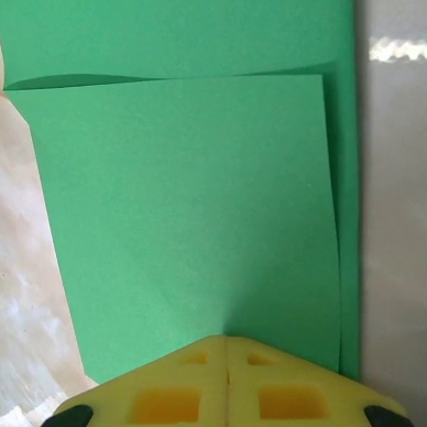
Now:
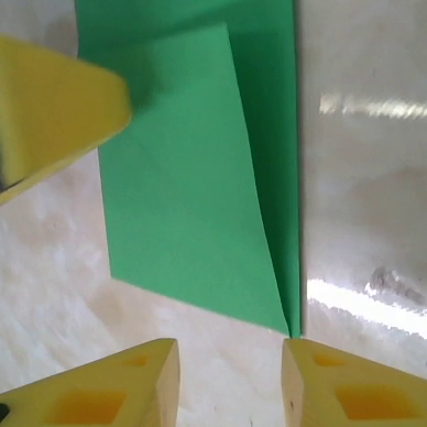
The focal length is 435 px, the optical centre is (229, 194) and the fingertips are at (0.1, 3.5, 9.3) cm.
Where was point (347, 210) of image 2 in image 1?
[407, 356]
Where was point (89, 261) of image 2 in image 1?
[47, 326]
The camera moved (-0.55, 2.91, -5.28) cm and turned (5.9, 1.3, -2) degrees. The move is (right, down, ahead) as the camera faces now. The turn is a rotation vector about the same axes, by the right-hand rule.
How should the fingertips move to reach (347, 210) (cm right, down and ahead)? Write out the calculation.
Same point in image 1: (407, 356)
Lens distortion: small
Corrected for the turn = (407, 356) rotated by (-5.9, -1.3, 2) degrees = (397, 414)
Disparity in y = 414 - 210 = 204 px
Pixels from centre = 414 - 194 = 220 px
Depth = (focal length * move down - pixels from centre * move ahead) / disparity = (435 * 2.91 - 220 * (-5.28)) / 204 = (1265.85 - (-1161.6)) / 204 = 2427.45 / 204 = 11.9 cm
Right of the camera = (x - centre x) * depth / focal length = (347 - 229) * 11.9 / 435 = 3.2 cm
Down from the camera = (y - centre y) * depth / focal length = (210 - 194) * 11.9 / 435 = 0.4 cm
Offset = (right, down, depth) - fingertips = (3.2, 0.4, 11.9) - (0.1, 3.5, 9.3) = (3.1, -3.1, 2.6) cm
Would the fingertips close on that exact spot? no
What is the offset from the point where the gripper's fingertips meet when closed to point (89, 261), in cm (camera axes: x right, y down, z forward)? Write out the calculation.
Same point in image 1: (47, 326)
Lens distortion: small
Corrected for the turn = (47, 326) rotated by (-5.9, -1.3, 2) degrees = (23, 371)
Disparity in y = 371 - 261 = 110 px
Pixels from centre = 371 - 194 = 177 px
Depth = (focal length * move down - pixels from centre * move ahead) / disparity = (435 * 2.91 - 177 * (-5.28)) / 110 = (1265.85 - (-934.56)) / 110 = 2200.41 / 110 = 20.0 cm
Right of the camera = (x - centre x) * depth / focal length = (89 - 229) * 20.0 / 435 = -6.4 cm
Down from the camera = (y - centre y) * depth / focal length = (261 - 194) * 20.0 / 435 = 3.1 cm
Offset = (right, down, depth) - fingertips = (-6.4, 3.1, 20.0) - (0.1, 3.5, 9.3) = (-6.5, -0.4, 10.7) cm
Would the fingertips close on that exact spot? no
